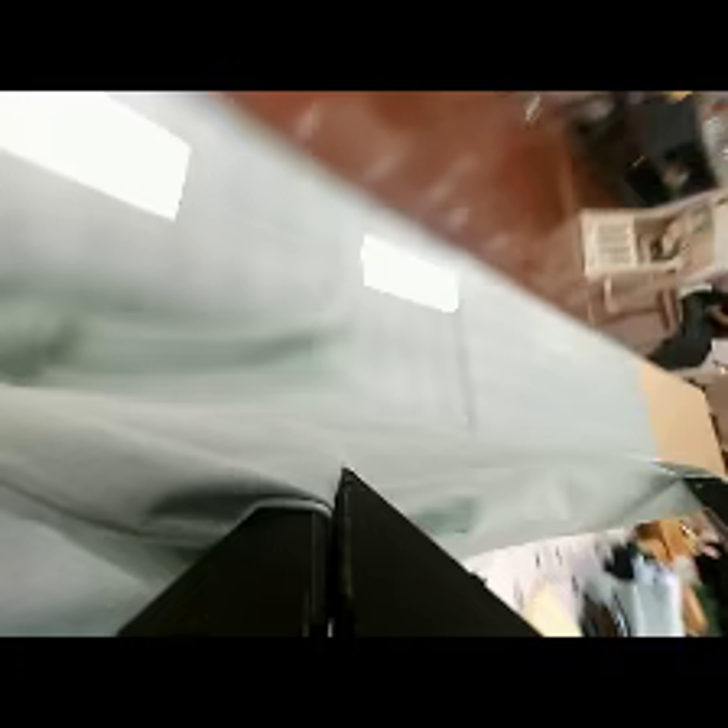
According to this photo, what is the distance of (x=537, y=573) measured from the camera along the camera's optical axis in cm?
112.7

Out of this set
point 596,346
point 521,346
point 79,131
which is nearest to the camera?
point 79,131

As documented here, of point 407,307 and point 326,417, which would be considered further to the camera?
point 407,307

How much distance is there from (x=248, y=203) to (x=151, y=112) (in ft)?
0.406

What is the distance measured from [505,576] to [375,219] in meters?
0.500

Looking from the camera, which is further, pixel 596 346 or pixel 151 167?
pixel 596 346

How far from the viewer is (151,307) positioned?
1.934ft

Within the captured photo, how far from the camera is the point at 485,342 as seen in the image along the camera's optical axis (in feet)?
3.699

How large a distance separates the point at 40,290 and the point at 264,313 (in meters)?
0.237

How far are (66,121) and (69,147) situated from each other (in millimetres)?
20

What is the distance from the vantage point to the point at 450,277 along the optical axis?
3.554 ft

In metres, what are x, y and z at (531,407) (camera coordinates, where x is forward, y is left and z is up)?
(1.214, -0.298, -0.049)

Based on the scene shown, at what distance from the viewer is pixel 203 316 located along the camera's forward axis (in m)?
0.638

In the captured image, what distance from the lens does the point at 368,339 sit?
2.801 feet

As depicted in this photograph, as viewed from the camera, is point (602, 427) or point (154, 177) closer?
point (154, 177)

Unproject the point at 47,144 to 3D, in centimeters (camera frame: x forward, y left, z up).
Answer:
(52.5, 19.7, 15.6)

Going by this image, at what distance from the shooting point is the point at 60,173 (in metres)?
0.530

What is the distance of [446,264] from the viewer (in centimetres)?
108.2

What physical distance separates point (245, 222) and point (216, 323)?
0.115 m

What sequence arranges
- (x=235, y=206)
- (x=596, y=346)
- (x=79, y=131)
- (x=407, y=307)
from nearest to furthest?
1. (x=79, y=131)
2. (x=235, y=206)
3. (x=407, y=307)
4. (x=596, y=346)

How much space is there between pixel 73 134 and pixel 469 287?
0.696 metres

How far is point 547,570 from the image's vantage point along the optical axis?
1158mm

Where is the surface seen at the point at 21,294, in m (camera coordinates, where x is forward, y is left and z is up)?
(0.496, 0.202, 0.053)
